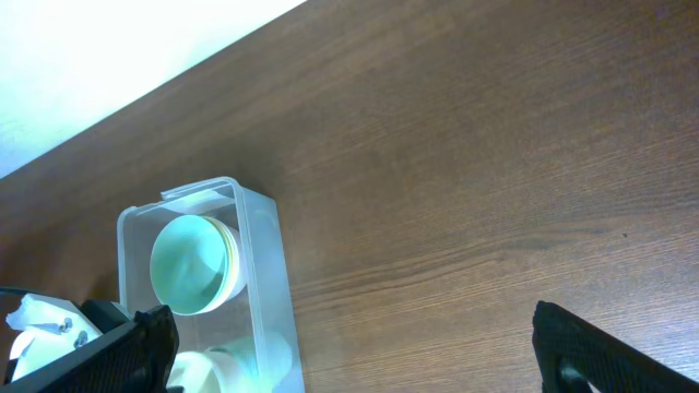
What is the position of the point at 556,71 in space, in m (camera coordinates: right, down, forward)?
(0.227, -0.134, 0.380)

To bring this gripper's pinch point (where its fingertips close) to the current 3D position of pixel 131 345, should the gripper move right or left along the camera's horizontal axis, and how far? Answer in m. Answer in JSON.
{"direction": "left", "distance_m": 0.046}

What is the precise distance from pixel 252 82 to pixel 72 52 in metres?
0.26

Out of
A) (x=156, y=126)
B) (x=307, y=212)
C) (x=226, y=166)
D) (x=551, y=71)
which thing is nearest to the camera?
(x=551, y=71)

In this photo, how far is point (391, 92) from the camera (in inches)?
17.52

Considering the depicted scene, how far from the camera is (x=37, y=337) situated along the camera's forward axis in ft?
0.81

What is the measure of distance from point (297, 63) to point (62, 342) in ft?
1.34

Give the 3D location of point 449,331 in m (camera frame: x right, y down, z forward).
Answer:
(0.110, 0.146, 0.377)

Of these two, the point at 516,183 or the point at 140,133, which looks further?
the point at 140,133

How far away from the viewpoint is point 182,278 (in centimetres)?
46.7

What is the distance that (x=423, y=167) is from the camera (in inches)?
16.34

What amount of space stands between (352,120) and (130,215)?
0.30 m

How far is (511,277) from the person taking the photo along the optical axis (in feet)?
1.19

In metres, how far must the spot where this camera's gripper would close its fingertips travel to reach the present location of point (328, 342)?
0.36

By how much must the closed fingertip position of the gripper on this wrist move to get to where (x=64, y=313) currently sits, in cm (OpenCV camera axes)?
(-19.7, 4.9, 15.1)

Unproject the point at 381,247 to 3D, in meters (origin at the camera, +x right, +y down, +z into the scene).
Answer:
(0.042, 0.061, 0.418)

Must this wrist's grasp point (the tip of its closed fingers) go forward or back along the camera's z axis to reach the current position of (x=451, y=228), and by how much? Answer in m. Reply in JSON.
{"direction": "forward", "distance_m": 0.298}

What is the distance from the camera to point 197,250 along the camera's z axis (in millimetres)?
478

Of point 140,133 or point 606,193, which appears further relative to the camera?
point 140,133

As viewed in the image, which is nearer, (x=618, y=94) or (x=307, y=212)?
(x=618, y=94)

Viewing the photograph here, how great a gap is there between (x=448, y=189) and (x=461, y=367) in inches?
7.45

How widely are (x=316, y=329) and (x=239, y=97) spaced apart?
34.8 centimetres

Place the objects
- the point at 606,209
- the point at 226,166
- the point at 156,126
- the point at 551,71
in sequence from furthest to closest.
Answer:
the point at 156,126
the point at 226,166
the point at 551,71
the point at 606,209

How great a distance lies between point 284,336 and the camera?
414mm

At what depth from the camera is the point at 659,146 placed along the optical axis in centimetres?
33.6

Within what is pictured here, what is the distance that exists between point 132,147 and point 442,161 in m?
0.51

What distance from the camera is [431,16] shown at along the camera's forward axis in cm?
44.2
